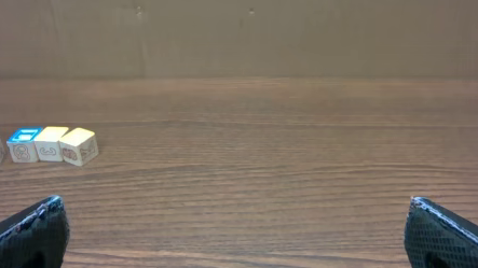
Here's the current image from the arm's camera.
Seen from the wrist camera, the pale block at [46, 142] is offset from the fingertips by 21.9 cm left.
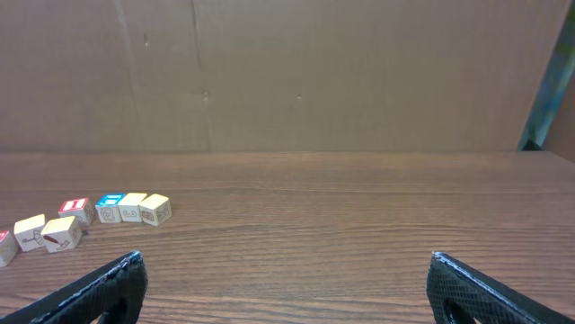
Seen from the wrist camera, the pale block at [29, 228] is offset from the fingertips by 31.8 cm left.
